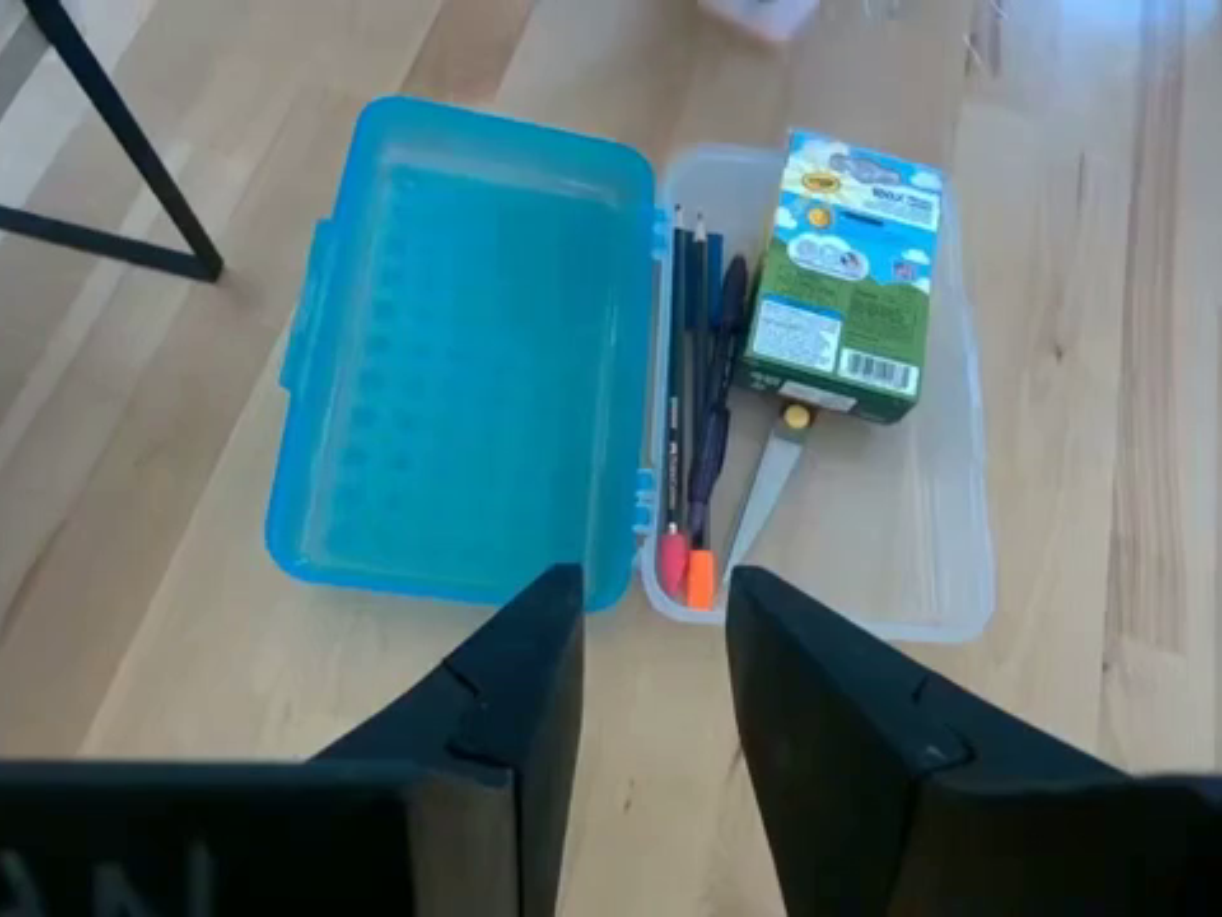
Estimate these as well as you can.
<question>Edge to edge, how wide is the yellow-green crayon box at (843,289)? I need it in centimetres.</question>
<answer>About 7.2cm</answer>
